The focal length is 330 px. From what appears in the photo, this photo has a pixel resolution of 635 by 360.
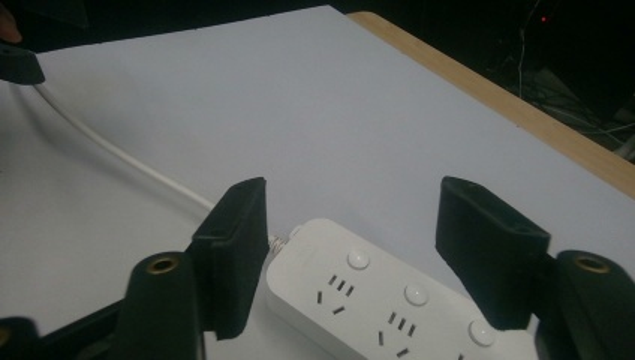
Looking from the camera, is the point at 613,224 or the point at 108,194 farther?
the point at 613,224

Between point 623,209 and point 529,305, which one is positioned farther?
point 623,209

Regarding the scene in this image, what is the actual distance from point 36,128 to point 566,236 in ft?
1.653

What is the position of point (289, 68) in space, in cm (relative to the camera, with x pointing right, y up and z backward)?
(-3.6, 14.9, -43.6)

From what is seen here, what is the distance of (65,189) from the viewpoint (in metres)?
0.270

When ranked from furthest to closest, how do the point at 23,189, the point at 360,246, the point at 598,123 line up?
1. the point at 598,123
2. the point at 23,189
3. the point at 360,246

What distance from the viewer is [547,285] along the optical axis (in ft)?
0.225

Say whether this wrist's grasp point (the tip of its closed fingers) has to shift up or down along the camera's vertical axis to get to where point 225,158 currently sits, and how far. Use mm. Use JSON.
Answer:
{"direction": "up", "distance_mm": 27}

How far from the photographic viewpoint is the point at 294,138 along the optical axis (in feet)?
1.111

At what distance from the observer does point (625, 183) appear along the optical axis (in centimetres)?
33.8

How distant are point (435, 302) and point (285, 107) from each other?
26.1 centimetres

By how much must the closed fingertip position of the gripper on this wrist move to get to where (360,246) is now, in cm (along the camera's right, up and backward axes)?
(2.1, -3.9, -11.0)

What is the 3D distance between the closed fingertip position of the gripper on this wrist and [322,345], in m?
0.129

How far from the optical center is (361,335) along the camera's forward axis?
18.3cm

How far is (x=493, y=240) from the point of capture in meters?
0.075

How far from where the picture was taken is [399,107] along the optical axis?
394 millimetres

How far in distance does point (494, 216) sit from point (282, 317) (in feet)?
0.551

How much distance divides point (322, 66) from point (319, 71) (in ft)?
0.045

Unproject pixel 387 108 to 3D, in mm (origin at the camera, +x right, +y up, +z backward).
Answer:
(84, 85, -390)

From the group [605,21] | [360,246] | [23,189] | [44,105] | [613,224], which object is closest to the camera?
[360,246]

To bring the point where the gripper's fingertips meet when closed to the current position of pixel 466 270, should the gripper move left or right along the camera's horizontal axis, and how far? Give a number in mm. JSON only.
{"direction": "right", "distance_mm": 31}

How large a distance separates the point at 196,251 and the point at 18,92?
16.71 inches

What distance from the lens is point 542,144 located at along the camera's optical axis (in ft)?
1.206

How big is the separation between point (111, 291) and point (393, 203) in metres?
0.226

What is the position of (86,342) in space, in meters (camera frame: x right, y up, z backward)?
(-0.042, -0.030, -0.059)

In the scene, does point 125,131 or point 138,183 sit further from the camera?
point 125,131

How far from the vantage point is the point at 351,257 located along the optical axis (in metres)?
0.215
